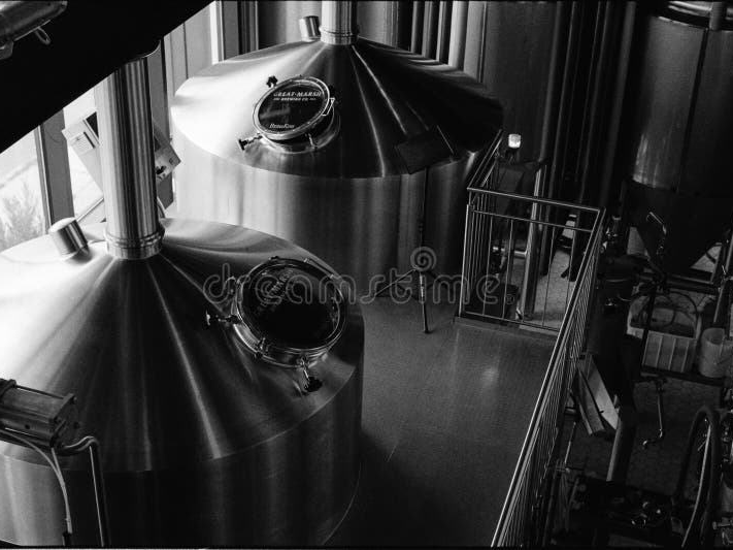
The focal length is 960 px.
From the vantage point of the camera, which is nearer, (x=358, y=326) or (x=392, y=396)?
(x=358, y=326)

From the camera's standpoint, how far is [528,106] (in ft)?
30.5

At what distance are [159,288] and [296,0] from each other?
6230mm

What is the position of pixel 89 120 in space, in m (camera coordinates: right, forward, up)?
(-1.17, 4.05, 0.65)

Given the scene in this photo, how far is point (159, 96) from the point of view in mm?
8501

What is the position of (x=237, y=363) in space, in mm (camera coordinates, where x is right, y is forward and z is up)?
(-542, 4035, -373)

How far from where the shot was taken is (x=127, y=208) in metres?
4.02

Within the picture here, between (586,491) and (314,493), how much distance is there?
73.7 inches

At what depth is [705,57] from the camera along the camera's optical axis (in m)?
8.11

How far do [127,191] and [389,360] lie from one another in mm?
2408

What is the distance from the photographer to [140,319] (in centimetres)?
396

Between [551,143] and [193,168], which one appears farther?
[551,143]

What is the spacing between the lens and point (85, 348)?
3.83 meters

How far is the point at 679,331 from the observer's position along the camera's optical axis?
8280mm

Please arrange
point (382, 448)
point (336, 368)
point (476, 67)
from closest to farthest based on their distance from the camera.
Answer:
1. point (336, 368)
2. point (382, 448)
3. point (476, 67)

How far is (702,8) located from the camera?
26.3 ft

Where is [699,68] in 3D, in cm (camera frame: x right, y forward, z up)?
(283, 818, 175)

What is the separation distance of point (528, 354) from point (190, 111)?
2.83m

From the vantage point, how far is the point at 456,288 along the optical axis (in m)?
6.65

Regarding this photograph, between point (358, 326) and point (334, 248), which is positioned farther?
point (334, 248)

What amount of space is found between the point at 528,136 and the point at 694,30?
191 centimetres

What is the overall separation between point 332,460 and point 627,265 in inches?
142

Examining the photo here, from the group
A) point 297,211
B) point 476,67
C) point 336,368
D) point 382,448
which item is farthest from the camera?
point 476,67
